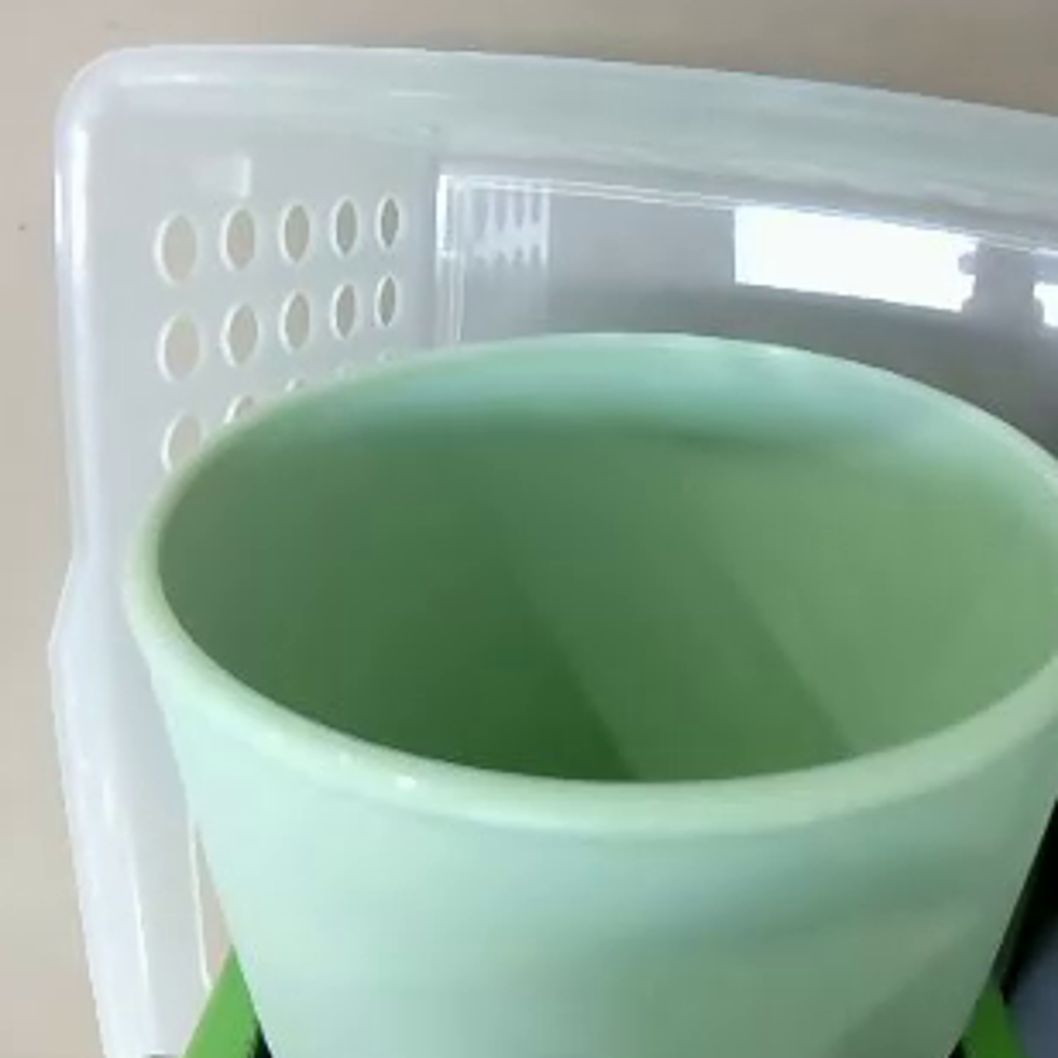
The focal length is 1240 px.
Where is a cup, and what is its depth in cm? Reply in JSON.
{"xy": [623, 688], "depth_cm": 13.9}
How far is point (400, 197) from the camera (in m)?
0.18
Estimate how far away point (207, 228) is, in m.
0.14
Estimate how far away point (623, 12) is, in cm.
16.8
